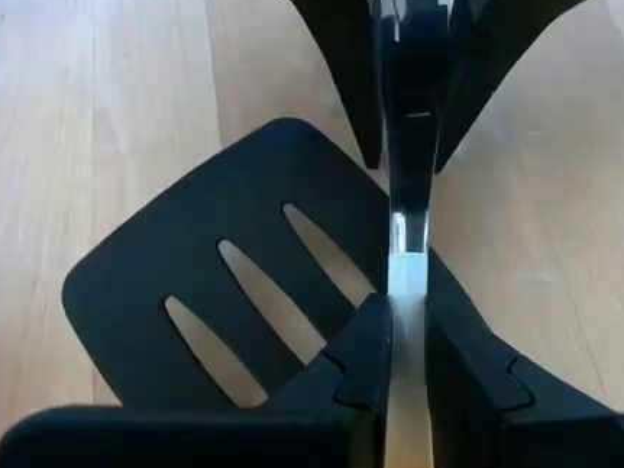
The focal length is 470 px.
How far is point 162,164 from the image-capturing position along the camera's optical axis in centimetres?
16.5

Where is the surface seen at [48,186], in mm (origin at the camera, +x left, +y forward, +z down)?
(91, 171, -17)

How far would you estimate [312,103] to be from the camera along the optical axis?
161mm

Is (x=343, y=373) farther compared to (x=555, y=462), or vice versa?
(x=343, y=373)

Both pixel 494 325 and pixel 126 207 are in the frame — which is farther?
pixel 126 207

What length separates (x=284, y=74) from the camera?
0.550ft

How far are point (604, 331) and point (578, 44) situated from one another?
0.096 metres

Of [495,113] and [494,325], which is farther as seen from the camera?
[495,113]

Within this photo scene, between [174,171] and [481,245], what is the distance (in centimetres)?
10.3

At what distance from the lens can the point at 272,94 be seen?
0.544 ft

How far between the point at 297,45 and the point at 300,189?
0.063 meters

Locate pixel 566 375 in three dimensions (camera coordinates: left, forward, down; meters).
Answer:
(-0.068, 0.118, 0.038)

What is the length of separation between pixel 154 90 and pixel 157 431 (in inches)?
6.37

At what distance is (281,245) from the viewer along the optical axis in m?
0.136

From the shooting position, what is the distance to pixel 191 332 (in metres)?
0.141

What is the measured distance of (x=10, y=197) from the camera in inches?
6.79

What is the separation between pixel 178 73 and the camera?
177 millimetres
